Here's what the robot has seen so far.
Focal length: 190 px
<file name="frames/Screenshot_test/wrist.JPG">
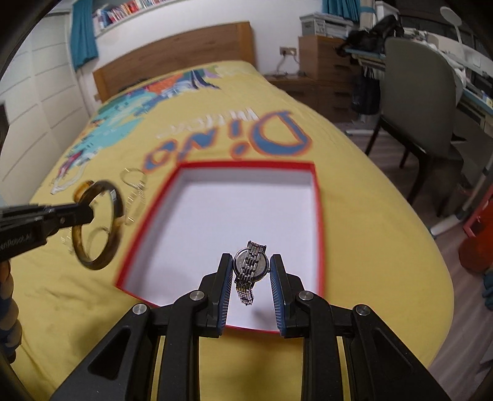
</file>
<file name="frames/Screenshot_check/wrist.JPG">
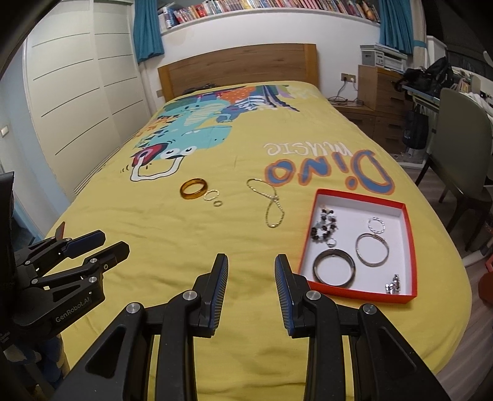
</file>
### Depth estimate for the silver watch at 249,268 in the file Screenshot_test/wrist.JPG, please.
Roughly 11.2 centimetres.

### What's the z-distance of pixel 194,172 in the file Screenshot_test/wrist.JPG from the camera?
Roughly 28.2 centimetres from the viewpoint.

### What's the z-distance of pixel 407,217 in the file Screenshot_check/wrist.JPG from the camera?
Roughly 28.3 centimetres.

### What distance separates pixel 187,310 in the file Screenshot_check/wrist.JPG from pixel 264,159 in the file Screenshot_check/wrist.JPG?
Looks like 52.1 centimetres.

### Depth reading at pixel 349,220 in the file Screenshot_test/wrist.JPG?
It's roughly 22.2 centimetres from the lens.

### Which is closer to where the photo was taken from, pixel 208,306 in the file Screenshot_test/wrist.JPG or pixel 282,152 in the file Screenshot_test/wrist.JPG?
Pixel 208,306 in the file Screenshot_test/wrist.JPG is closer to the camera.

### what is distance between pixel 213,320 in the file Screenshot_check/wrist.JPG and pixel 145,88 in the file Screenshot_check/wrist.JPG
Estimated: 238.1 centimetres.

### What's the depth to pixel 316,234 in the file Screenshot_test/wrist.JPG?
Estimated at 19.4 centimetres.

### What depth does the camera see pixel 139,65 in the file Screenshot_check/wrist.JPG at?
The depth is 136.6 centimetres.

